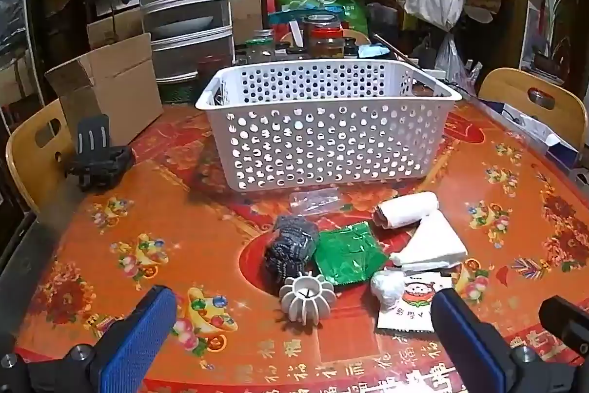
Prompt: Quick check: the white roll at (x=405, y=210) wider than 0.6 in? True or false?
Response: True

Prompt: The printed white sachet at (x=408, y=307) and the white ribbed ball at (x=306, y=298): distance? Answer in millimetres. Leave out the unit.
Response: 87

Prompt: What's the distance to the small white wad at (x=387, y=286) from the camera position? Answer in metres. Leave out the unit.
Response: 0.227

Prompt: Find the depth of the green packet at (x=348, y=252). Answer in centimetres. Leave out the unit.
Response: 27.9

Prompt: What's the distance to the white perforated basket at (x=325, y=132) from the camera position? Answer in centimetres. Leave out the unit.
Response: 31.3

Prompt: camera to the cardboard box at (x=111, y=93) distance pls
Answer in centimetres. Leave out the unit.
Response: 44.0

